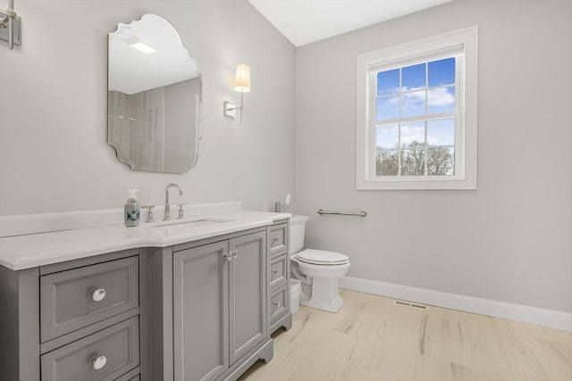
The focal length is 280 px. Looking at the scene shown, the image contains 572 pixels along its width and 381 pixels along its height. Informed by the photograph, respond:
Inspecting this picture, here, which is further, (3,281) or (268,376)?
(268,376)

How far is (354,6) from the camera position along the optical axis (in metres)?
2.59

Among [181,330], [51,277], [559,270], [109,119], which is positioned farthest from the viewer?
[559,270]

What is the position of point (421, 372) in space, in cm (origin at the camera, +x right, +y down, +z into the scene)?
(79, 106, 165)

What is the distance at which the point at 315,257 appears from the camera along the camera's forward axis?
2502 millimetres

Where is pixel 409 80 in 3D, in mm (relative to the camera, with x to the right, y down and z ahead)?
(1239, -1101, 2826)

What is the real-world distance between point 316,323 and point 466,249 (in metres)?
1.46

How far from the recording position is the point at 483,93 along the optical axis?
240cm

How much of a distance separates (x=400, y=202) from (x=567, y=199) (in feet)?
3.88

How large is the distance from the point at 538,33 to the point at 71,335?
11.2ft

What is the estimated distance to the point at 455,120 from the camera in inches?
102

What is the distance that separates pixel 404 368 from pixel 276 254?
1.02 metres

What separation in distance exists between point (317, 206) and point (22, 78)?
2558 millimetres

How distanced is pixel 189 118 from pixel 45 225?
1.04 meters

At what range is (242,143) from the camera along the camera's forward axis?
8.07ft

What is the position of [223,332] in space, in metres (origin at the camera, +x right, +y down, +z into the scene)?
(-0.31, 0.71, 1.41)

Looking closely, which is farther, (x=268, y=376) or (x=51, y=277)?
(x=268, y=376)

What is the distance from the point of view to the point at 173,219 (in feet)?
5.76

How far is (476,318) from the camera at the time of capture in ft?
7.70

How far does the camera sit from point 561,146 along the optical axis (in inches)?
83.9

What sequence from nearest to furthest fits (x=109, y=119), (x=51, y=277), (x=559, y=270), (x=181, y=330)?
(x=51, y=277) → (x=181, y=330) → (x=109, y=119) → (x=559, y=270)

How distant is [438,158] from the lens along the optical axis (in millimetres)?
2676
